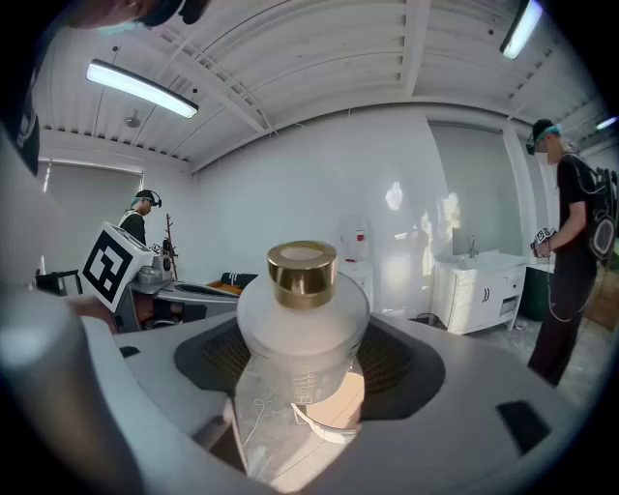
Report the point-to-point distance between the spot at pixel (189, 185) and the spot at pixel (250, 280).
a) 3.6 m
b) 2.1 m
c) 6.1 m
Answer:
b
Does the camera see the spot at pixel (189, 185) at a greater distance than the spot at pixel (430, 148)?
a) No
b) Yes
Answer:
b
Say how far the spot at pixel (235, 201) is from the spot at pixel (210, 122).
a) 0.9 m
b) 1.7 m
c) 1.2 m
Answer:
c
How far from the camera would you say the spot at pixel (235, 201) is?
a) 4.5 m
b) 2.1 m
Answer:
b
